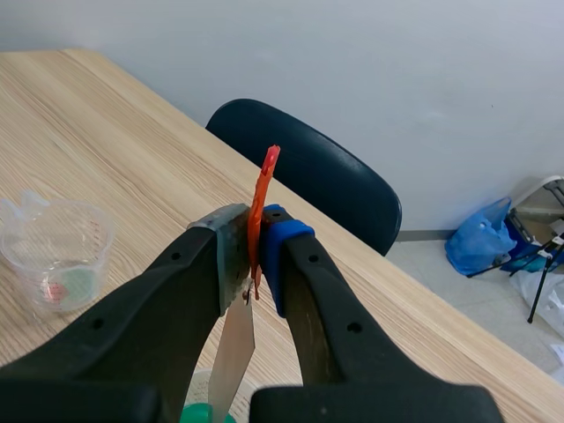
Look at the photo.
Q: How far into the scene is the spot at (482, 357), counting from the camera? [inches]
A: 19.2 in
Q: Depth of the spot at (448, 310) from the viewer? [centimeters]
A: 53.5 cm
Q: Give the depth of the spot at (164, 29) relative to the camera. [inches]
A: 31.3 in
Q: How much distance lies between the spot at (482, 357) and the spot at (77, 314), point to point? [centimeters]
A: 52.6 cm
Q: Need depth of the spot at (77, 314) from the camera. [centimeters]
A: 35.6 cm
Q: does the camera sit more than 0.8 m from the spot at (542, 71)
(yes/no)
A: yes
